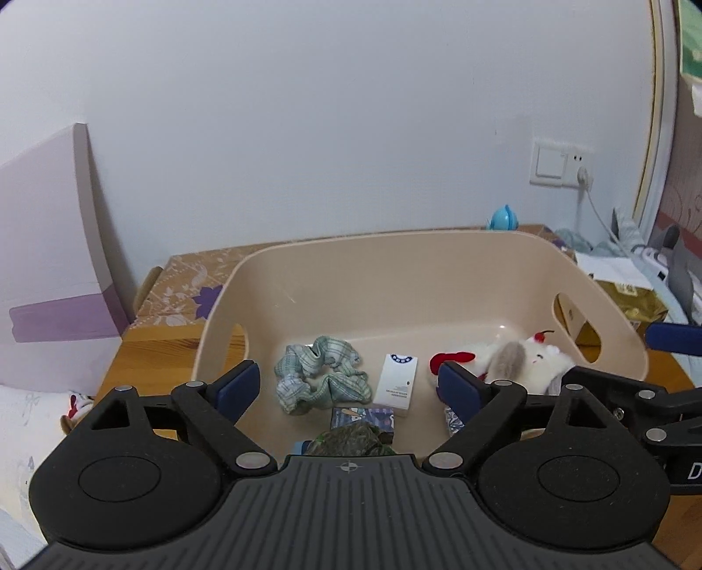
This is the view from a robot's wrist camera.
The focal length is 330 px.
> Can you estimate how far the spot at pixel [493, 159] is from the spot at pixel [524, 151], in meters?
0.069 meters
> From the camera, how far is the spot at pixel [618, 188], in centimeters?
55.8 centimeters
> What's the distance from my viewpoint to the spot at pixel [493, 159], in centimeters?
50.9 centimeters
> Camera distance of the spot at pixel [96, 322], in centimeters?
46.5 centimeters
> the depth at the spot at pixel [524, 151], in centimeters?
50.3 centimeters
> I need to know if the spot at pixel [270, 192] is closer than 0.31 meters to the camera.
Nope
